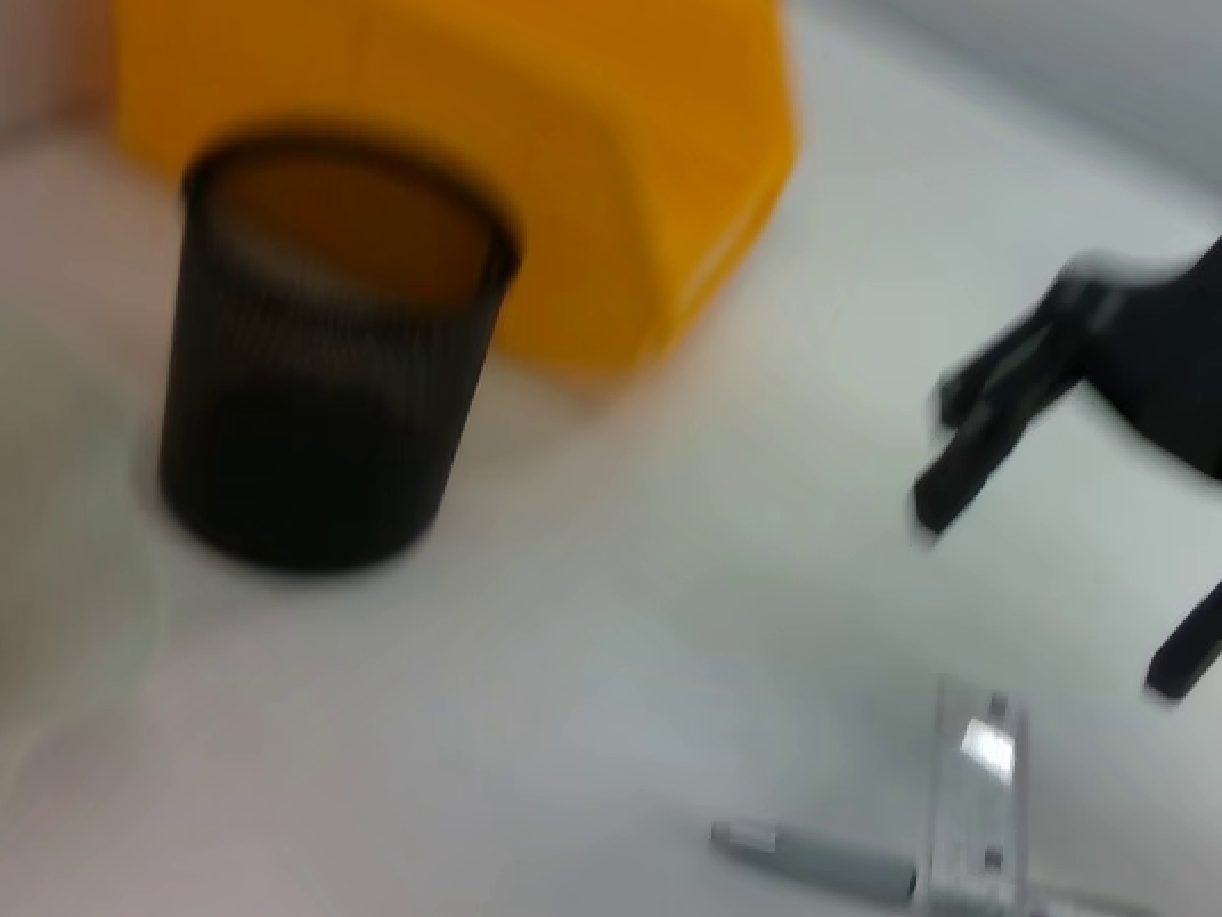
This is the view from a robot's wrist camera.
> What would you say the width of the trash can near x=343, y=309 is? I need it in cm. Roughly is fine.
8 centimeters
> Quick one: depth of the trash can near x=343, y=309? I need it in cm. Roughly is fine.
32 centimeters
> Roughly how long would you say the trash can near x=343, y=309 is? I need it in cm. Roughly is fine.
12 centimeters
